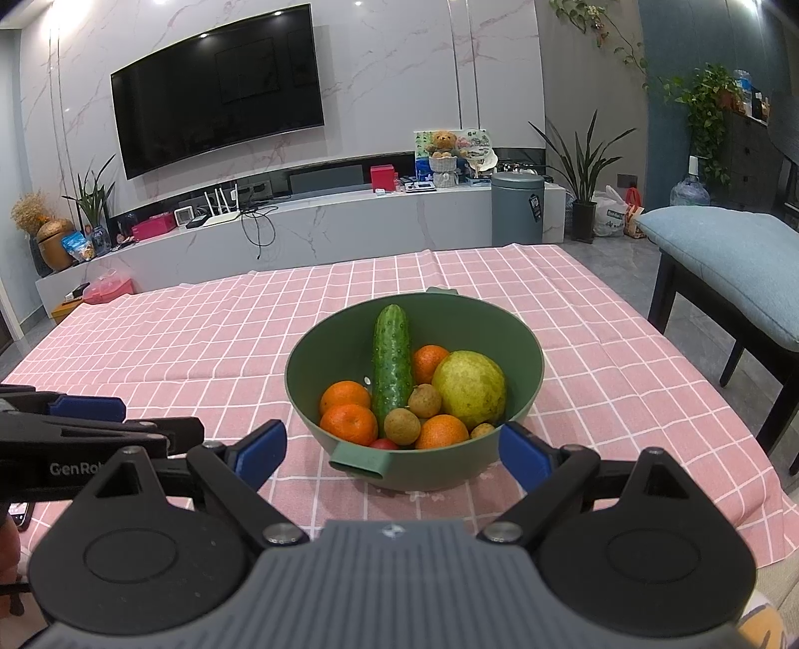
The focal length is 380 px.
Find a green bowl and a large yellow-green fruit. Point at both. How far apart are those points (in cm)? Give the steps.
Green bowl: at (517, 325), depth ≈ 30.8 cm
Large yellow-green fruit: at (470, 390), depth ≈ 28.2 cm
Gap in the image plane ≈ 6.8 cm
Depth gap = 30.8 - 28.2 = 2.6 cm
Distance = √(gap in the image plane² + depth gap²) = √(6.8² + 2.6²) = 7.3 cm
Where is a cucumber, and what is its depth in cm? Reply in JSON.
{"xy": [393, 367], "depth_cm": 31.2}
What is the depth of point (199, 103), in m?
1.474
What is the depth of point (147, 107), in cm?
141.6
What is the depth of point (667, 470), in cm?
6.6
